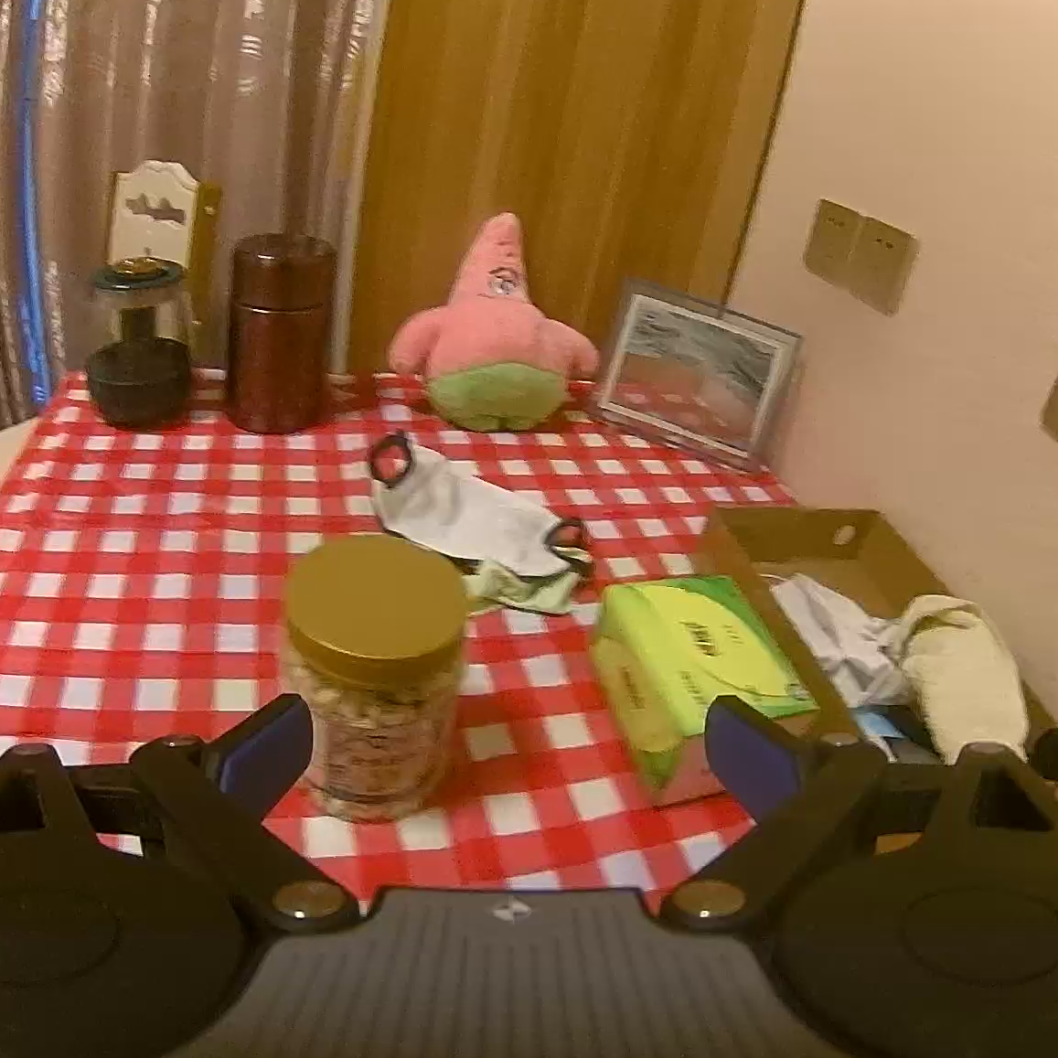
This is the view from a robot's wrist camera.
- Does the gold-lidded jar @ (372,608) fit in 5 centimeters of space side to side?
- no
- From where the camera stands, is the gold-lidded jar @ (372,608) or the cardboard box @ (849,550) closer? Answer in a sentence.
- Of the two, the gold-lidded jar @ (372,608) and the cardboard box @ (849,550), the one nearest the camera is the gold-lidded jar.
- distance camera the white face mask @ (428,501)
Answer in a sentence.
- In camera coordinates, the white face mask @ (428,501) has a depth of 58 centimeters.
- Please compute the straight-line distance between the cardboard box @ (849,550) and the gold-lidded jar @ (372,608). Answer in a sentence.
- The real-world distance between the cardboard box @ (849,550) and the gold-lidded jar @ (372,608) is approximately 54 centimeters.
